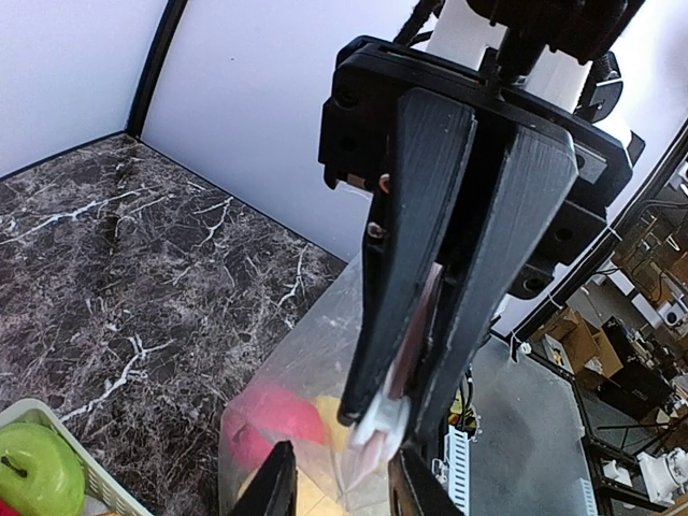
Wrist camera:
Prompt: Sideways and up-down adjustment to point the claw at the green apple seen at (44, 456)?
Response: 18.7 centimeters left, 9.3 centimeters down

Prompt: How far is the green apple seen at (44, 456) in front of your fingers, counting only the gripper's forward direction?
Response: About 3.2 centimeters

